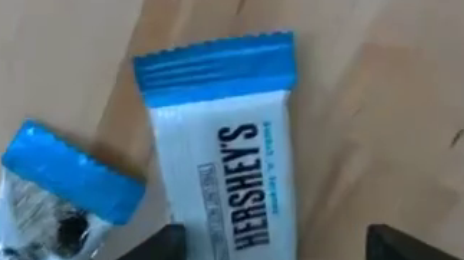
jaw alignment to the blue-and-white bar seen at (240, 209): Left: 1 centimeter, up: 1 centimeter.
